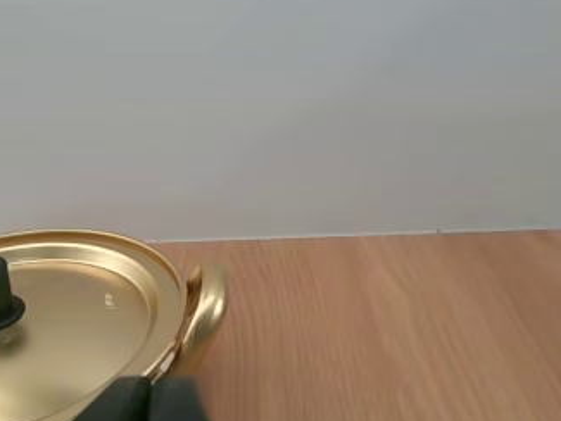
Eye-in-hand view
camera depth of the spot at (83,78): 44.3cm.
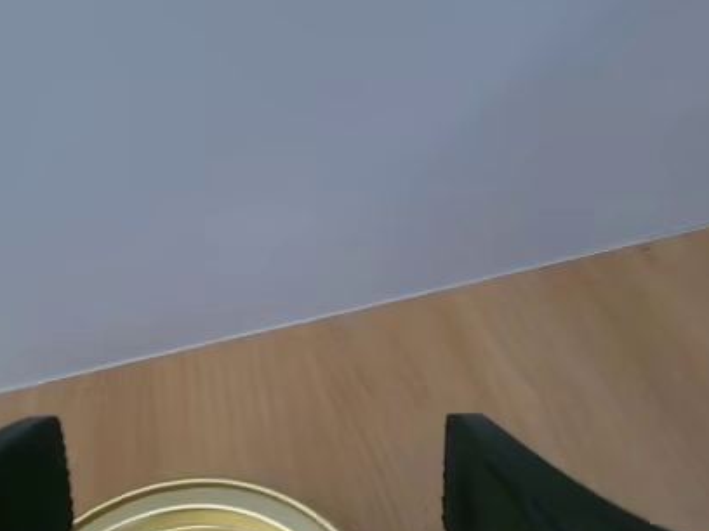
camera depth of the spot at (233,511): 27.6cm.
